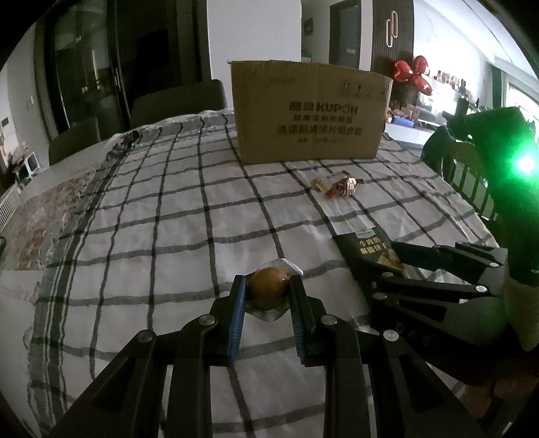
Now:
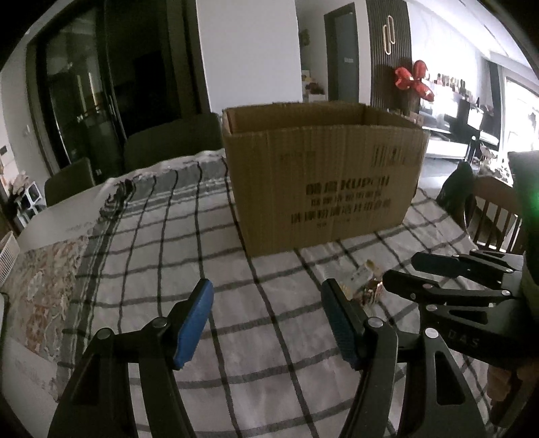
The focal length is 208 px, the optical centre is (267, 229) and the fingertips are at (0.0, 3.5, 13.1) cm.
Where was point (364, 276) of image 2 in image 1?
[339, 177]
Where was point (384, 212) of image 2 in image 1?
[357, 139]
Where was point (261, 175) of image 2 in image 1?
[257, 90]
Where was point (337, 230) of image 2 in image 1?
[316, 149]
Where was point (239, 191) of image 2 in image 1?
[239, 102]
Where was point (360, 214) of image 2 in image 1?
[335, 136]
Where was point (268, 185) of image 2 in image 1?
[262, 98]
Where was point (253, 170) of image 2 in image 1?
[251, 86]
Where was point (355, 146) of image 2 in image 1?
[326, 77]
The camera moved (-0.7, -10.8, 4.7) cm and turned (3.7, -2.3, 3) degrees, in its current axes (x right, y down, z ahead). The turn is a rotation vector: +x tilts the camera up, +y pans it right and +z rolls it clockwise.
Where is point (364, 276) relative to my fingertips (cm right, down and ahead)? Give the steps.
Match in image 1: (339, 177)
Lens distortion: too large to triangulate
Estimated depth ≈ 20.7 cm
Right of the camera ≈ 10.8 cm
Down from the camera ≈ 5.2 cm
Offset = (right, down, depth) − fingertips = (10.8, 5.2, 20.7) − (0.0, 3.5, 13.1) = (10.8, 1.7, 7.6) cm
Would closing now pinch that exact spot? no
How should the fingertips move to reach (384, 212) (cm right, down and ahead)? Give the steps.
Match in image 1: (357, 139)
Lens distortion: too large to triangulate
Estimated depth ≈ 24.0 cm
Right of the camera ≈ 15.3 cm
Down from the camera ≈ -2.2 cm
Offset = (right, down, depth) − fingertips = (15.3, -2.2, 24.0) − (0.0, 3.5, 13.1) = (15.3, -5.7, 10.9) cm
Would closing now pinch that exact spot? no
